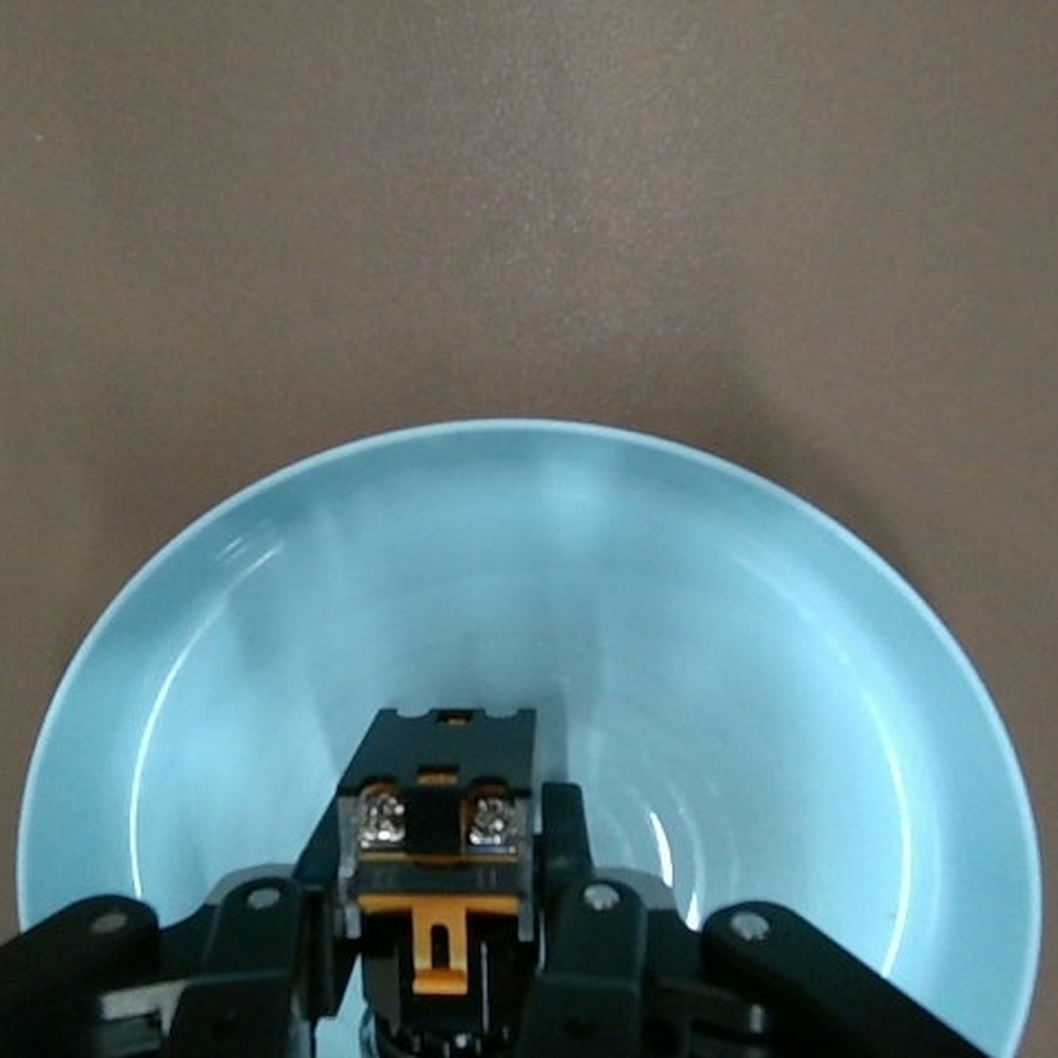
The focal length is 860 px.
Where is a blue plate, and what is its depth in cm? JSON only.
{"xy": [774, 728], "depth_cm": 16.3}
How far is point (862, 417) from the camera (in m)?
0.158
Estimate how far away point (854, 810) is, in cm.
16.4
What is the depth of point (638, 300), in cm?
15.7
